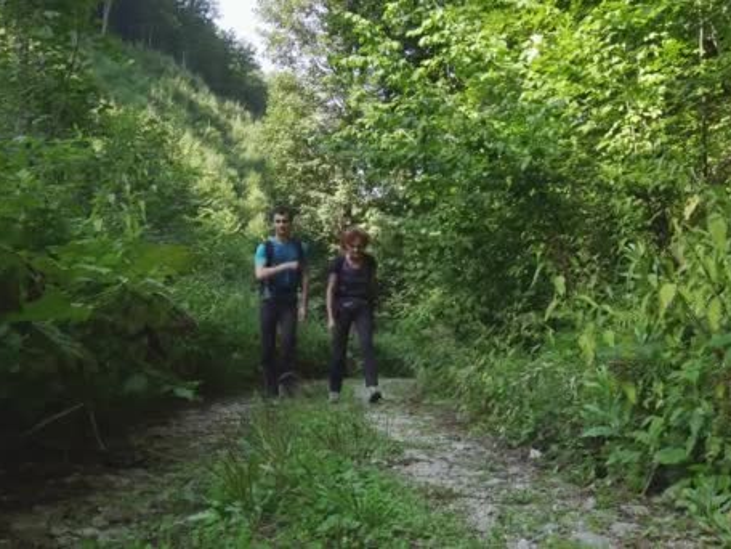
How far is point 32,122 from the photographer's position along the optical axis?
24.3 feet

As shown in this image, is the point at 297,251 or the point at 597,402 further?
the point at 297,251

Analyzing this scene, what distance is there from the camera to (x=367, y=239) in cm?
758

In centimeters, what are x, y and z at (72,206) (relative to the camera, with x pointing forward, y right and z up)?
(538, -213, 49)

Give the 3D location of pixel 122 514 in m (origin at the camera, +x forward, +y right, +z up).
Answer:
(3.44, -1.13, -1.11)

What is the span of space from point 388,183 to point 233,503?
5.19 meters

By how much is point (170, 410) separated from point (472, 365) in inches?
104

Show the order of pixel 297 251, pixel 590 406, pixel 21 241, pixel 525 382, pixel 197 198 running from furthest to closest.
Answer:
pixel 197 198, pixel 297 251, pixel 525 382, pixel 590 406, pixel 21 241

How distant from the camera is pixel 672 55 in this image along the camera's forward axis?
22.1 ft

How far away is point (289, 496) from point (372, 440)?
51.2 inches

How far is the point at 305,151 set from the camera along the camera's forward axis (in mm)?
23455

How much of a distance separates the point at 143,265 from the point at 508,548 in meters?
2.38

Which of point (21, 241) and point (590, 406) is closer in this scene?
point (21, 241)

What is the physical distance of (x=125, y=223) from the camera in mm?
6554

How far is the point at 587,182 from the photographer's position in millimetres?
6240

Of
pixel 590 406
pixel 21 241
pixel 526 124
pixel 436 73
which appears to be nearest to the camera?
pixel 21 241

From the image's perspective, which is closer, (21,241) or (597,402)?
(21,241)

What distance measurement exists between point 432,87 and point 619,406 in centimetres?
456

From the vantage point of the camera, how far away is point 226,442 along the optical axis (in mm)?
5074

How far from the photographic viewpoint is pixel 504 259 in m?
6.78

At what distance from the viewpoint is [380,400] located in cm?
734

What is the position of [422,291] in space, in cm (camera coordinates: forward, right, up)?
(875, 67, -20)

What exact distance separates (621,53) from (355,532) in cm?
533
